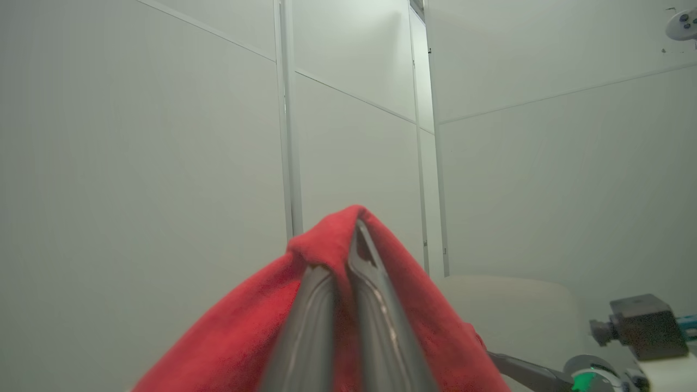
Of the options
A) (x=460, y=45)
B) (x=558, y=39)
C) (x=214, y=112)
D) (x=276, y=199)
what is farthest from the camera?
(x=460, y=45)

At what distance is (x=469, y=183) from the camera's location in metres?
1.26

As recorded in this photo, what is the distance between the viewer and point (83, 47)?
1.430ft

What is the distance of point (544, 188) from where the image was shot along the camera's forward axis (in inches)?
42.68

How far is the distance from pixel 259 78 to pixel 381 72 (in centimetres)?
55.7

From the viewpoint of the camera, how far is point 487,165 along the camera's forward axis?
1206 mm

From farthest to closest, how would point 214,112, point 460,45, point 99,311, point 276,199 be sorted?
point 460,45 > point 276,199 > point 214,112 > point 99,311

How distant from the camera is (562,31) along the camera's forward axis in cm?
100.0

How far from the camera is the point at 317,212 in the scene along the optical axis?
846 mm

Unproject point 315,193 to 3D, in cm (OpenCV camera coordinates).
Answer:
(-10.0, 1.6, 83.9)

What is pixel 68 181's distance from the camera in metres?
0.42

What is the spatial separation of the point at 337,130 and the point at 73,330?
78.2cm

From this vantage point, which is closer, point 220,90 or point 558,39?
point 220,90

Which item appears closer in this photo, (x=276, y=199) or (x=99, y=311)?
(x=99, y=311)

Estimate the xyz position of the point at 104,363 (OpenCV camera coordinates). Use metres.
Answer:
(-0.442, 0.321, 0.456)

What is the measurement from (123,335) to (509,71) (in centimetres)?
150.5

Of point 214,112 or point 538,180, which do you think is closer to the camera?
point 214,112

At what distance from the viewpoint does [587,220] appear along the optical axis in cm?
100.6

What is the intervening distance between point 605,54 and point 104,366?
1691 millimetres

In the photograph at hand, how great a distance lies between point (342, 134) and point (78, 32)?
2.199ft

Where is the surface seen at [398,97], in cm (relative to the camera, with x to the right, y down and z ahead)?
(22.4, -39.8, 117.4)

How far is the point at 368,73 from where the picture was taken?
3.371ft

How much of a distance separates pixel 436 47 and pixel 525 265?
1.09 m
